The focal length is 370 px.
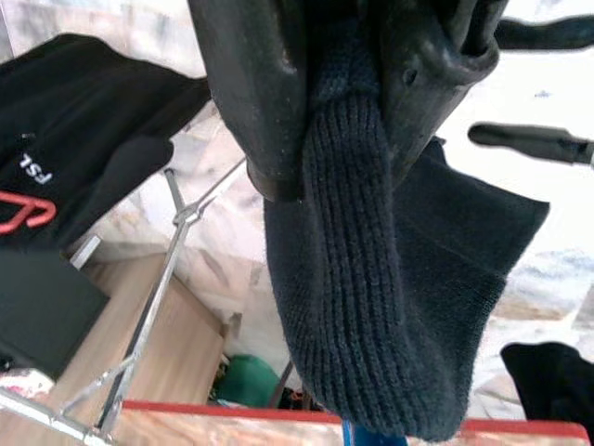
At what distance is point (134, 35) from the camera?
916mm

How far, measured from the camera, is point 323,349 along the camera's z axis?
2.46 inches

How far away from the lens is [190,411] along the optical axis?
0.735m

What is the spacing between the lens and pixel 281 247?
89 mm

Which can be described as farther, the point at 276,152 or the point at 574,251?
the point at 574,251

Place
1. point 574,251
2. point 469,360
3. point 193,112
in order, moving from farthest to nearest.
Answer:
point 574,251 > point 193,112 > point 469,360

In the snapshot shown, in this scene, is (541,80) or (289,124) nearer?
(289,124)

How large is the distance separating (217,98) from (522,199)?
12.0 centimetres

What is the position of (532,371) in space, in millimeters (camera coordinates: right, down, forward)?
(508, 311, 802)

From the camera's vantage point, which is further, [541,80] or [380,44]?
[541,80]

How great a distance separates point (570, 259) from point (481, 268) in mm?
1338

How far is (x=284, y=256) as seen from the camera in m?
0.086

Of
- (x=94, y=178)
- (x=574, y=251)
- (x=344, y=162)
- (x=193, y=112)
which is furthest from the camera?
(x=574, y=251)

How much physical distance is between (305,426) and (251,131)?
69.3 cm

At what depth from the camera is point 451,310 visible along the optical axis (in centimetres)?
9.8

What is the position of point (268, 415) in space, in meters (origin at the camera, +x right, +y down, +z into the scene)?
(-0.055, 0.344, 0.677)

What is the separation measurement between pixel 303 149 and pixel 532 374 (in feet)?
3.116

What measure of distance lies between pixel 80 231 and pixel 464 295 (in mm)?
520

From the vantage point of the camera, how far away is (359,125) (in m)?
0.059

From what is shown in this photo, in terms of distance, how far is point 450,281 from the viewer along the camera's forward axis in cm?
10.5

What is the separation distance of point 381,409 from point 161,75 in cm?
86.0

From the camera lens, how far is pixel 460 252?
0.115 meters

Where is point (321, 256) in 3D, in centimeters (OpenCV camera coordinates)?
(0.4, 0.5, 6.2)
